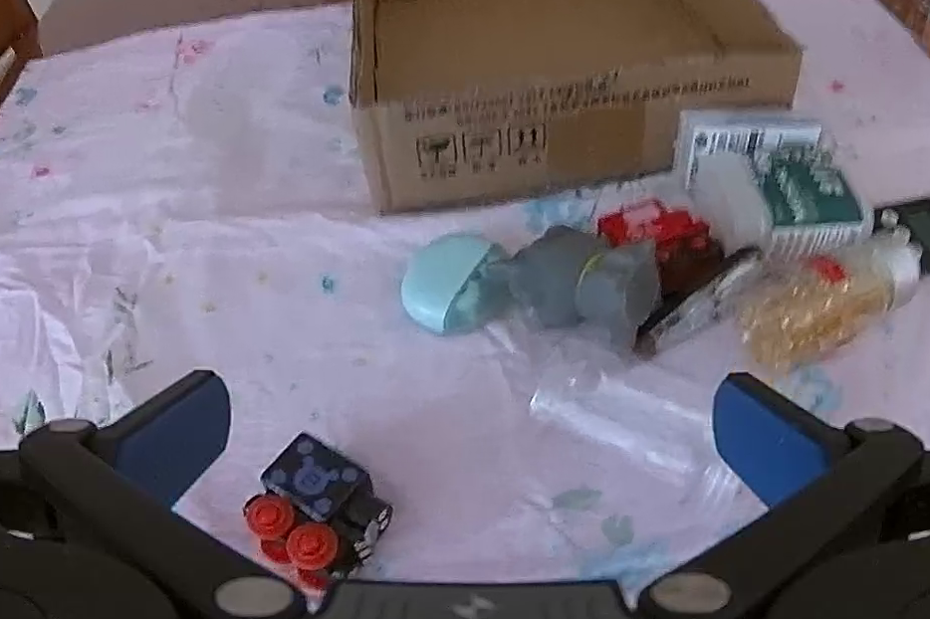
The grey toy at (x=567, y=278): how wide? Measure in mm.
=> 42
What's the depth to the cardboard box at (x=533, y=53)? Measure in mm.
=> 515
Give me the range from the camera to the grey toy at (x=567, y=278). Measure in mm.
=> 328
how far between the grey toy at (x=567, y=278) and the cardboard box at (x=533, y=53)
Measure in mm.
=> 233
